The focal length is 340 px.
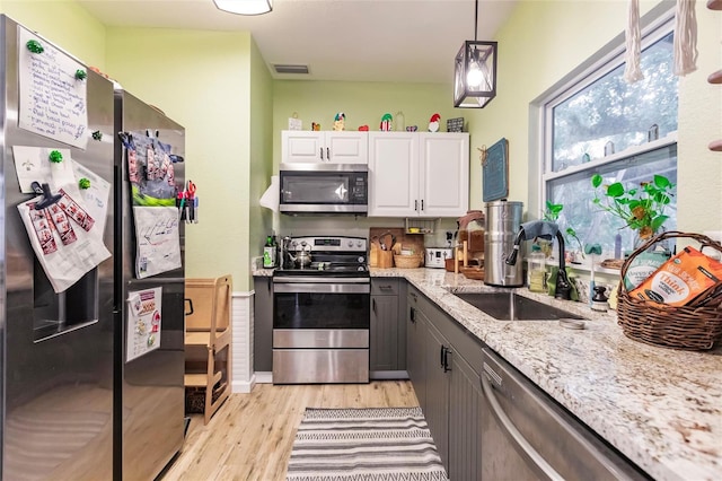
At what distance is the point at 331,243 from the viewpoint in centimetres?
330

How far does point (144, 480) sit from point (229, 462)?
414 millimetres

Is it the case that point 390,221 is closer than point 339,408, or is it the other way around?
point 339,408

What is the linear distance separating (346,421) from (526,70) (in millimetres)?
2500

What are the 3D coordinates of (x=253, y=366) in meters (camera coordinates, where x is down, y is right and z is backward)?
(1.01, -0.87, -2.77)

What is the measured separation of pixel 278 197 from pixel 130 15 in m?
1.62

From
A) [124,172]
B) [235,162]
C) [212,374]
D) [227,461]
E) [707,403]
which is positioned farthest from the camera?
[235,162]

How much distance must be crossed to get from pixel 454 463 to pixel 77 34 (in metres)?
3.39

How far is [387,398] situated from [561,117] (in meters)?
2.19

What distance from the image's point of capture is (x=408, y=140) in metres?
3.14

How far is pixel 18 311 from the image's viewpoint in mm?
939

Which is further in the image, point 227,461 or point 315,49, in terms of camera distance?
point 315,49

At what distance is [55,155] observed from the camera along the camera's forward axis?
103cm

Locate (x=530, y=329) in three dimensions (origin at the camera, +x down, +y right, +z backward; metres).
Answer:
(0.28, 0.54, -1.10)

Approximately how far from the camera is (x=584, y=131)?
182cm

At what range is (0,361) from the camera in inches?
35.7

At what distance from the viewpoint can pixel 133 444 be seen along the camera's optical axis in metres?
1.42

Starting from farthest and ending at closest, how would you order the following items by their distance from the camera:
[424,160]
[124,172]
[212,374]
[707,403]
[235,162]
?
[424,160]
[235,162]
[212,374]
[124,172]
[707,403]

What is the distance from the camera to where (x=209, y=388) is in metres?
2.21

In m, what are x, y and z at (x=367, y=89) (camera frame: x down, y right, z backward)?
(-1.51, 0.06, -3.44)

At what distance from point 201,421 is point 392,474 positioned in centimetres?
129

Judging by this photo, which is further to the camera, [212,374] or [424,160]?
[424,160]

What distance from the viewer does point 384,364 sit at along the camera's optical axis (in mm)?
2809
